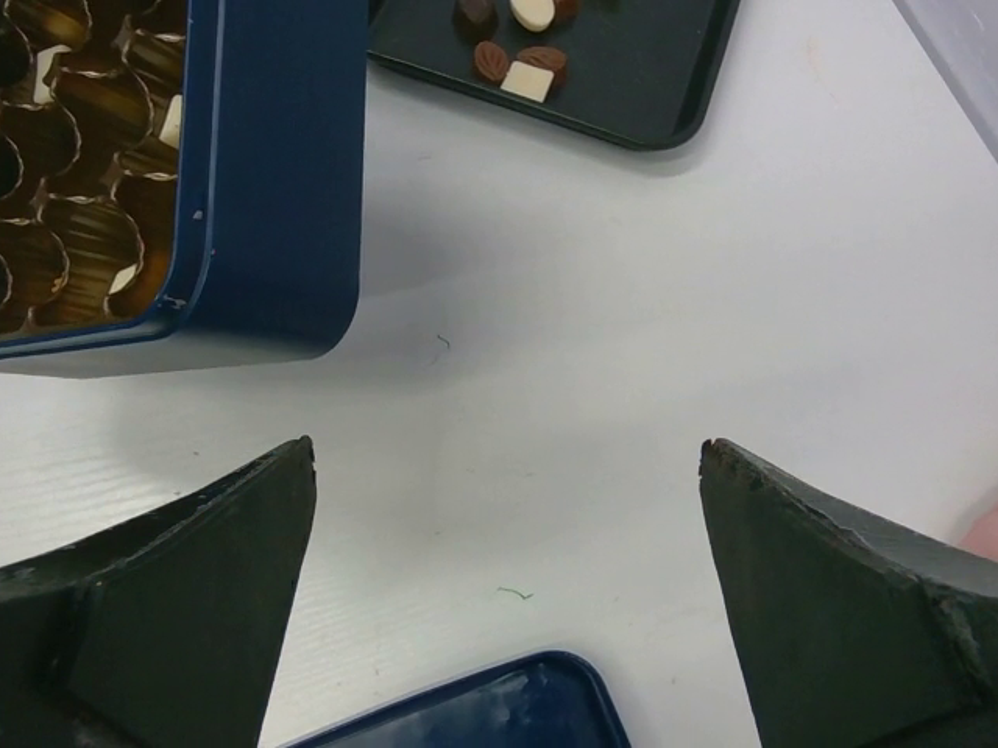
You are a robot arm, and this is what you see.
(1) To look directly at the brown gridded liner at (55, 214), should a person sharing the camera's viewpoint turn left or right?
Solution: left
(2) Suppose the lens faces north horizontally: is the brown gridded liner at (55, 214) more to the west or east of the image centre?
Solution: west
